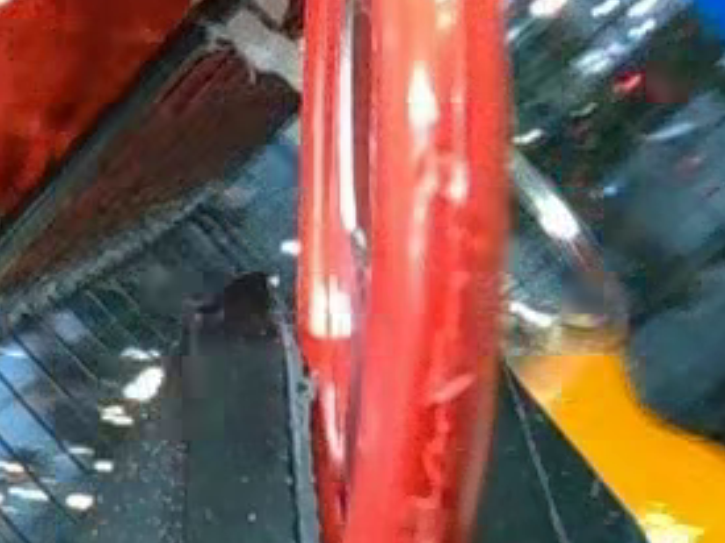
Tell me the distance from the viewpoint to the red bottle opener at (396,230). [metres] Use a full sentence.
From the lens, the red bottle opener at (396,230) is about 0.055 metres away.

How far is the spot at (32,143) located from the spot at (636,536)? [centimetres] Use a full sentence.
distance from the spot at (32,143) to the spot at (636,536) is roughly 7.2 centimetres

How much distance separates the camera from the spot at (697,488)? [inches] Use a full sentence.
Looking through the camera, the spot at (697,488) is about 8.7 inches away.

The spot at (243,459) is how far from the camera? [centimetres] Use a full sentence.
The camera is separated from the spot at (243,459) by 6.9 centimetres.

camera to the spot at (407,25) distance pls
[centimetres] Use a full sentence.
Measured from the camera, the spot at (407,25) is 5.5 centimetres away.

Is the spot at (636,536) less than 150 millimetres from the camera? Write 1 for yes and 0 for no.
1

